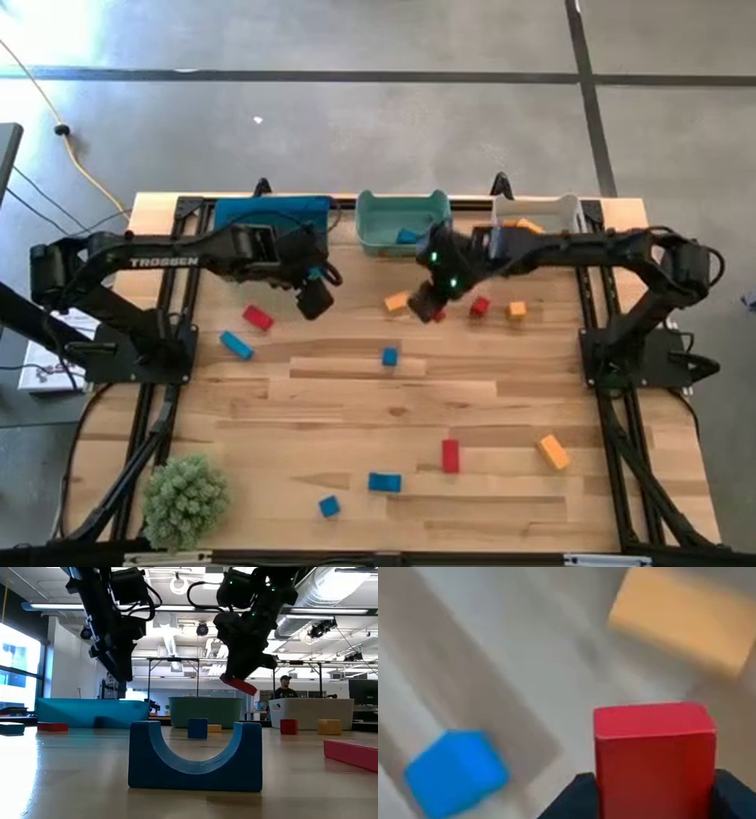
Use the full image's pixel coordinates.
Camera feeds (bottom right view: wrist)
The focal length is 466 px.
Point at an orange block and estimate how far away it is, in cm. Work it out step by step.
Position in the image: (689, 613)
Edge pixels: (620, 585), (754, 644)
Span in pixels = √((754 - 620)² + (644 - 585)²) = 146 px
Real span ≈ 6.2 cm
Distance = focal length × real span / span in pixels = 466 × 6.2 / 146 = 19.8 cm
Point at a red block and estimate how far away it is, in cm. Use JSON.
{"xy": [655, 811], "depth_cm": 9.7}
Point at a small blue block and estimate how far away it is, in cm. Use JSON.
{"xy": [453, 772], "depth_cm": 20.9}
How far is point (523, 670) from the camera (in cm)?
23.2
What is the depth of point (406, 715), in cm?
25.1
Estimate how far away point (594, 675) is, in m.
0.221
